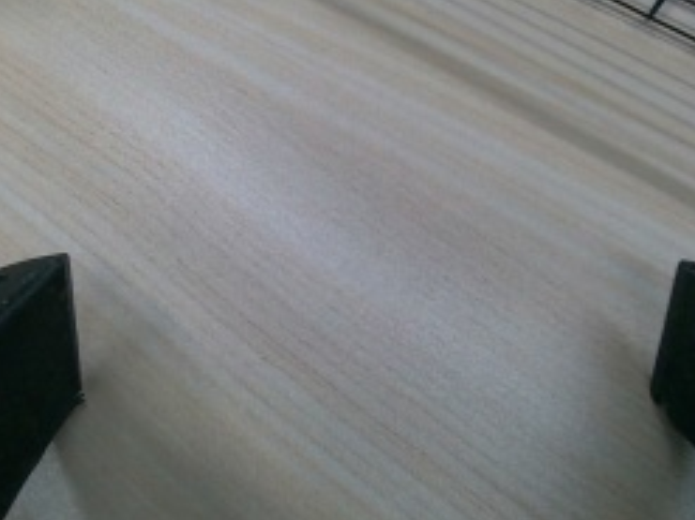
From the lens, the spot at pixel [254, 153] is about 118mm away.
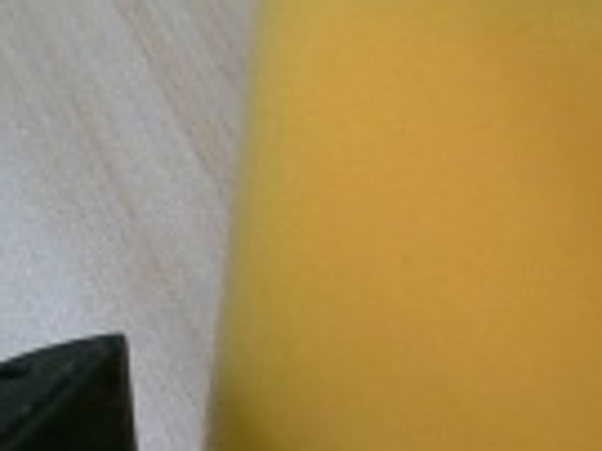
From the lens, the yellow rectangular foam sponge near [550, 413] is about 93mm away.
